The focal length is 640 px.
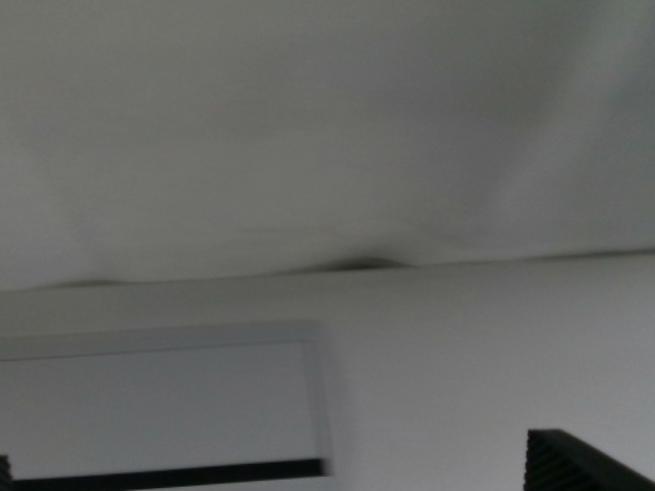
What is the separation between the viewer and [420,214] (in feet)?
1.322

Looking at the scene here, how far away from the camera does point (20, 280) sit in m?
0.444

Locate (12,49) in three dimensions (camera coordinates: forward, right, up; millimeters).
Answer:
(254, -125, 78)

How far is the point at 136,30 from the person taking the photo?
0.249 metres

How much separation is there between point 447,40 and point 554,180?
14.7 centimetres

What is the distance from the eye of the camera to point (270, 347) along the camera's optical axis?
463 mm

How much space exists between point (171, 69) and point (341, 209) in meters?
0.151

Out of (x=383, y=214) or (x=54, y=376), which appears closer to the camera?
(x=383, y=214)

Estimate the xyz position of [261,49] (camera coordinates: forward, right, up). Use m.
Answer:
(0.262, -0.027, 0.080)

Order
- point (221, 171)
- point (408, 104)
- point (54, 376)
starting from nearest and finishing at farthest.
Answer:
point (408, 104) < point (221, 171) < point (54, 376)

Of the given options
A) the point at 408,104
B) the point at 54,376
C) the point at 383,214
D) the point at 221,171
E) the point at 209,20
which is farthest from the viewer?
the point at 54,376

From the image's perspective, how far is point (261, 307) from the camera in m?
0.470

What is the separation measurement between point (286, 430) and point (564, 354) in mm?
196

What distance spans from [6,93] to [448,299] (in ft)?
1.027

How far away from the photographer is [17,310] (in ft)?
1.537

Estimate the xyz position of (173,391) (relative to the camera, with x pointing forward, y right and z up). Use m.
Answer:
(0.442, -0.106, -0.101)

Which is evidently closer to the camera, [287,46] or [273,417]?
[287,46]

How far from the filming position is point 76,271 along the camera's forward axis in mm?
439

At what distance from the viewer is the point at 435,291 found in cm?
46.9

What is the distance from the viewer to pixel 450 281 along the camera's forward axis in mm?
472

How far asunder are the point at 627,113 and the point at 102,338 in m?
0.365

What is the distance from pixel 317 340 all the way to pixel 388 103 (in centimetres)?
21.5

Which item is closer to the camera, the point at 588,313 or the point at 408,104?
the point at 408,104
